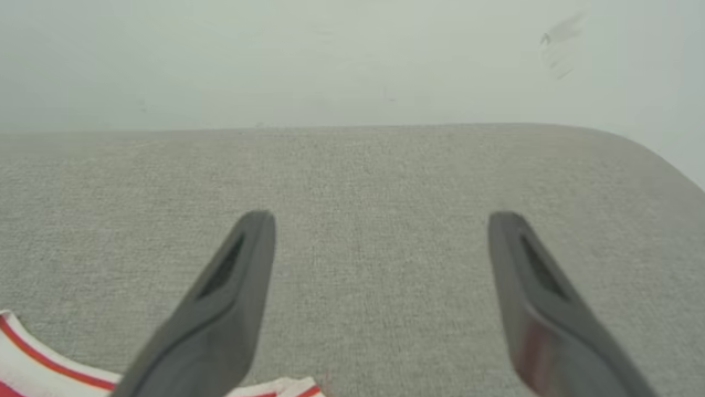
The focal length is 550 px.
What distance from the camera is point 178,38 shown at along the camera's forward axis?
57.8 cm

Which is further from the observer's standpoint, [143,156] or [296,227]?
[143,156]

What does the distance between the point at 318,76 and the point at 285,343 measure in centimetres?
42.0

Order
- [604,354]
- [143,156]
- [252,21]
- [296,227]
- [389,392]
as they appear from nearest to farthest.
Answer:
[604,354], [389,392], [296,227], [143,156], [252,21]

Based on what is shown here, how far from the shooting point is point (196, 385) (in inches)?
3.04

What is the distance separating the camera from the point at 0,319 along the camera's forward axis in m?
0.245

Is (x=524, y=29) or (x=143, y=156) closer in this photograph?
(x=143, y=156)

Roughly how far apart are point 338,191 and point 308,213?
0.032 meters

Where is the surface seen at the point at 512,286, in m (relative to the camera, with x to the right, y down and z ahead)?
(0.027, 0.015, 0.089)

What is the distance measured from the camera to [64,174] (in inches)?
14.25

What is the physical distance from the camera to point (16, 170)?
36.5 centimetres

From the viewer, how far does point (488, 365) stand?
0.234 m

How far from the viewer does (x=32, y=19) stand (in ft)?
1.831

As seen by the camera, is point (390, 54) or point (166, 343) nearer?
point (166, 343)

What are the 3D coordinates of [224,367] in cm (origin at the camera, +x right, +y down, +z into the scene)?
(-2.0, 2.6, 8.5)

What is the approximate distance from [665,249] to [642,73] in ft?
1.332

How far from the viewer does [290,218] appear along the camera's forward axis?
1.039ft

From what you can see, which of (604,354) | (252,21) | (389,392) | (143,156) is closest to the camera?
(604,354)

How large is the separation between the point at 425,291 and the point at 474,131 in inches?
8.16

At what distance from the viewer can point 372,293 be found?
26.7 cm

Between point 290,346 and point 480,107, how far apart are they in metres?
0.472

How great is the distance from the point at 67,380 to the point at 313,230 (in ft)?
0.456

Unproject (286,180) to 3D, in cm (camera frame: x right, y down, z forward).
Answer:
(-4.3, -1.2, 35.5)
